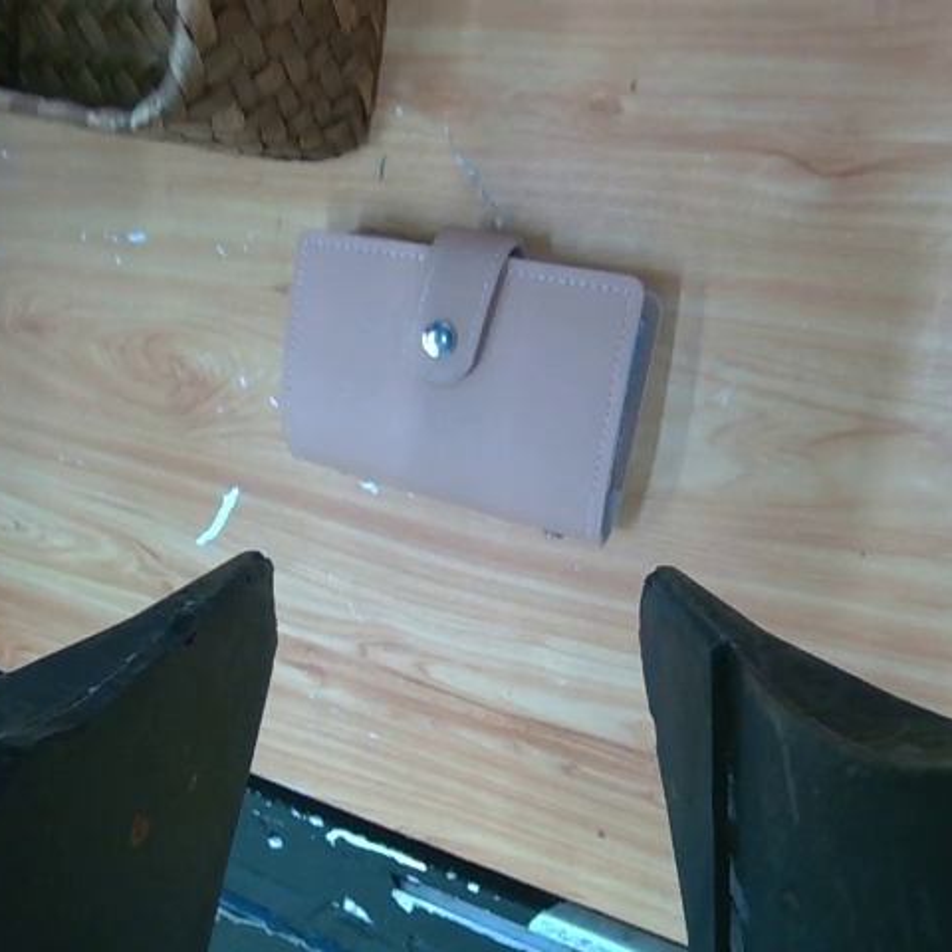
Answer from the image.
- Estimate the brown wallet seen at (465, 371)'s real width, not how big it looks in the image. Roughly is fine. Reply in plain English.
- A grasp on the brown wallet seen at (465, 371) requires a jaw opening of about 107 mm.
